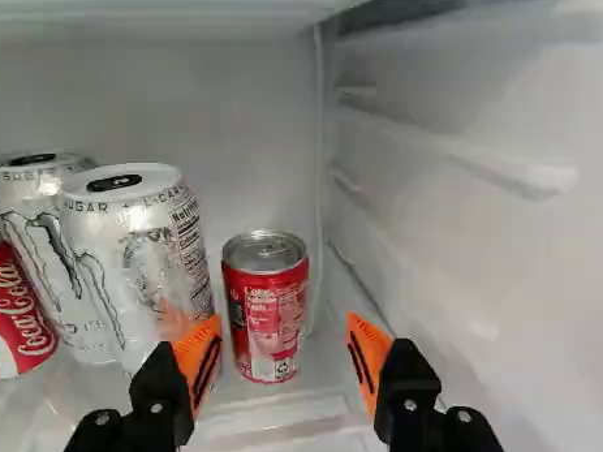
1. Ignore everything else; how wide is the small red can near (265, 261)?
roughly 2.0 inches
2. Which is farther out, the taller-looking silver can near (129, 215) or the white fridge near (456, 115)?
the white fridge
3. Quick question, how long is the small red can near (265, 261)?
roughly 4.3 inches
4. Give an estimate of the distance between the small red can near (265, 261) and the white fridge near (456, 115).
roughly 5.5 inches
